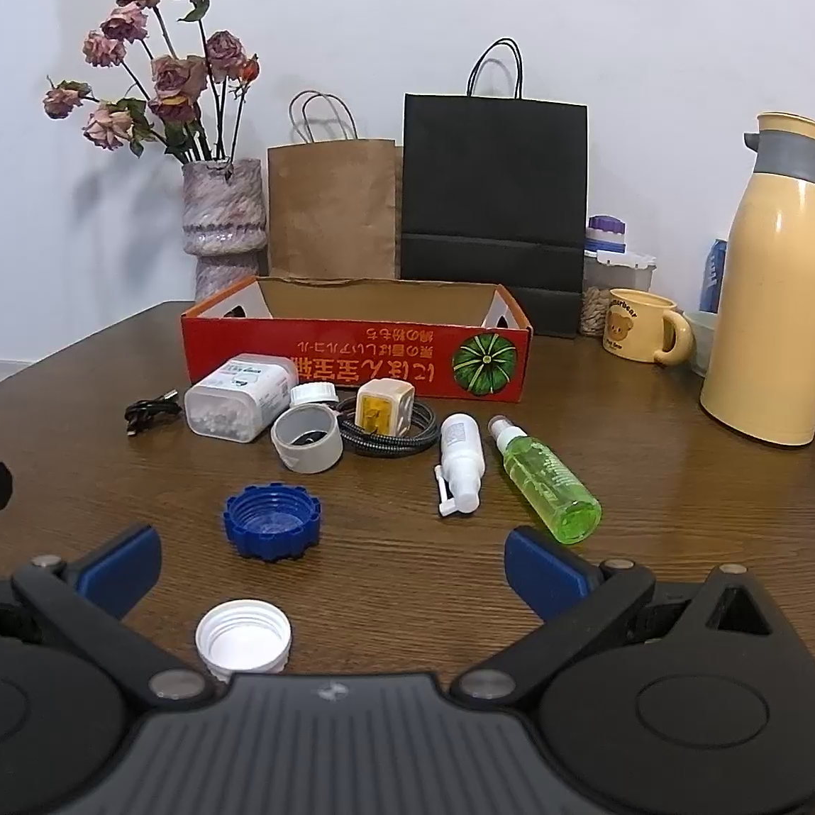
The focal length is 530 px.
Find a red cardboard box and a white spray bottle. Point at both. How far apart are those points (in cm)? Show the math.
Red cardboard box: at (355, 358), depth ≈ 49.2 cm
White spray bottle: at (459, 454), depth ≈ 34.1 cm
Offset in the image plane ≈ 9.9 cm
Depth offset = 49.2 - 34.1 = 15.1 cm
Total distance = √(offset in the image plane² + depth offset²) = √(9.9² + 15.1²) = 18.1 cm
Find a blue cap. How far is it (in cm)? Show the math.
Location: (272, 521)
Opposite edges: (223, 528), (321, 516)
Apparent size = √((321 - 223)² + (528 - 516)²) = 99 px
Physical size ≈ 5.5 cm
Depth = focal length · physical size / apparent size = 530 · 5.5 / 99 = 29.4 cm
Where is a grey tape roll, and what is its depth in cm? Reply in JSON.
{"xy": [307, 438], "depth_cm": 38.9}
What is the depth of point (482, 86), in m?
0.697
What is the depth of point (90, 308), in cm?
103.4
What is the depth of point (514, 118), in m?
0.614
